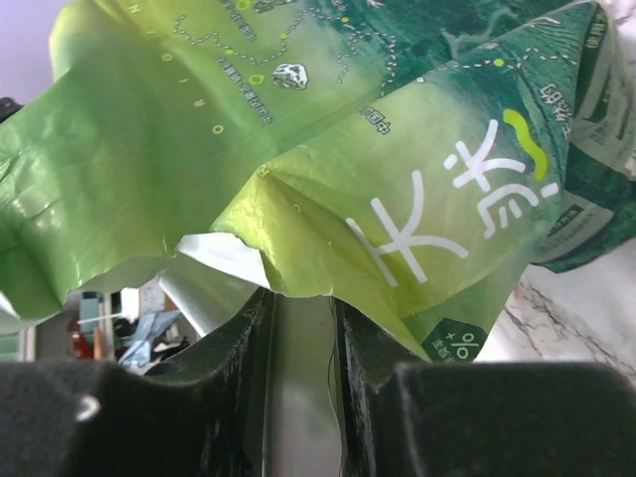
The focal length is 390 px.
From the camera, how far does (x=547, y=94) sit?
12.0 cm

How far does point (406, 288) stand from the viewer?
0.10m

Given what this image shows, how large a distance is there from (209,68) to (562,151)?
0.12m

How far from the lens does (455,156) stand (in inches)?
4.38

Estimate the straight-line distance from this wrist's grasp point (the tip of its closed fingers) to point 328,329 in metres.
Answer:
0.03

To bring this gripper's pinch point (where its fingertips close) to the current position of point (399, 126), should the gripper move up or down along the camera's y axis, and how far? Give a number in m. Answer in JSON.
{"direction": "up", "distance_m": 0.053}

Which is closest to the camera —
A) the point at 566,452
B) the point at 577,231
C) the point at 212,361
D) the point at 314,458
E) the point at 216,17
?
the point at 566,452

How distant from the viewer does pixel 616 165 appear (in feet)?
0.52

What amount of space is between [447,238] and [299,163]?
0.148ft

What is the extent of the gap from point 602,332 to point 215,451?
0.708 feet

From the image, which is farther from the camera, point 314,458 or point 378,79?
point 378,79

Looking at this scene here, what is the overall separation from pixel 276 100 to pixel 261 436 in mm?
104

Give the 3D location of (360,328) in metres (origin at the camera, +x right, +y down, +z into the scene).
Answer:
(0.010, 0.022, 0.099)

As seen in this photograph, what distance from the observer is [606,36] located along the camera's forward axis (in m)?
0.14

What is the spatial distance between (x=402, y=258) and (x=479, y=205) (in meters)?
0.03

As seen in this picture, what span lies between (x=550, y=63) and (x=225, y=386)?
0.14 metres

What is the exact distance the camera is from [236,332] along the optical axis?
0.10 metres

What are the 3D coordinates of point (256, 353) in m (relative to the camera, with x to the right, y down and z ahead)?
(-0.016, 0.028, 0.098)

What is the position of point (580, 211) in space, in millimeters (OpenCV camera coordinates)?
(114, -13, 169)

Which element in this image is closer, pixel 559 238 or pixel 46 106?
pixel 46 106

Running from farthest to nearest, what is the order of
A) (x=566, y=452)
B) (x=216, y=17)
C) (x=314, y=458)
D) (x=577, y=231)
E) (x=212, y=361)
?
(x=577, y=231) → (x=216, y=17) → (x=314, y=458) → (x=212, y=361) → (x=566, y=452)

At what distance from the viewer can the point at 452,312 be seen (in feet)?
0.35

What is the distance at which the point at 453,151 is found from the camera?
4.39 inches

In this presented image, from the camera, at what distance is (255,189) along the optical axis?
0.320 ft

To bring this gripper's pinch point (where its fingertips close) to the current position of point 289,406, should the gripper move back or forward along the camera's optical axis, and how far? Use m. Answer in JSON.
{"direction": "back", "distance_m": 0.041}

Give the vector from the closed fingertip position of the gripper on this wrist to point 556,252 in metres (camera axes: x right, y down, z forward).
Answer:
(0.123, -0.013, 0.043)

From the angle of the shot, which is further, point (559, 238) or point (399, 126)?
point (559, 238)
